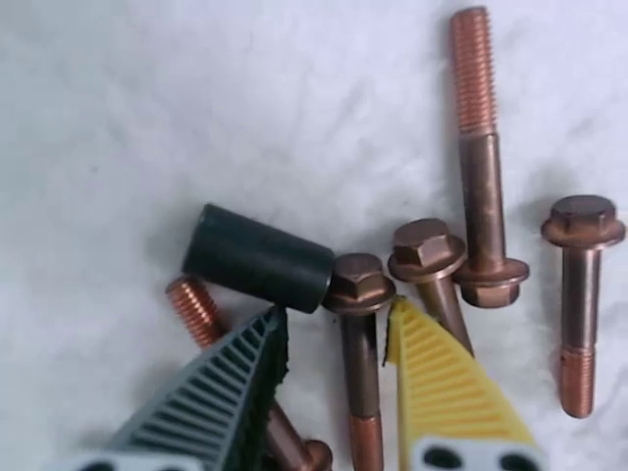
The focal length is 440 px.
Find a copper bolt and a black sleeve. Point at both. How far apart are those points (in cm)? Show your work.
Copper bolt: pixel (359, 343), depth ~ 12.6 cm
Black sleeve: pixel (256, 257), depth ~ 10.9 cm
Offset in the image plane ~ 3.7 cm
Depth offset = 12.6 - 10.9 = 1.7 cm
Straight-line distance = sqrt(offset in the image plane**2 + depth offset**2) = sqrt(3.7**2 + 1.7**2) = 4.1 cm
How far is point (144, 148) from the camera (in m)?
0.112
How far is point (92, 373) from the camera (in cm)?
12.3
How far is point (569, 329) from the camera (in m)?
0.138
